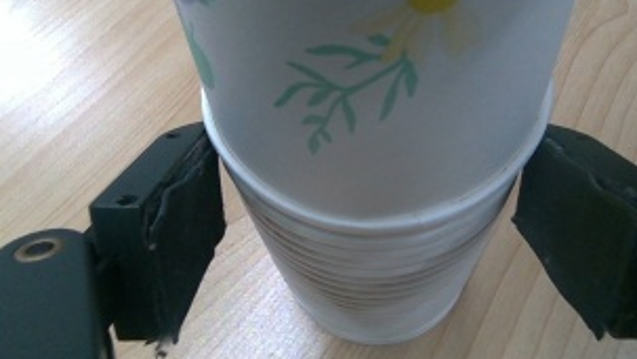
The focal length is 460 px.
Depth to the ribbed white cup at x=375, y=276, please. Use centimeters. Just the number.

9.0

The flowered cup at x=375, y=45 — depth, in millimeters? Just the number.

47

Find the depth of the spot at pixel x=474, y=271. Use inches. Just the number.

6.9

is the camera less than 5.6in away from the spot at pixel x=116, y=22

No

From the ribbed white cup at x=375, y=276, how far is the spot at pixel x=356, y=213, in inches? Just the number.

0.9

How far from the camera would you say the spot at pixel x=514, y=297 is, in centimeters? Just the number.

16.9

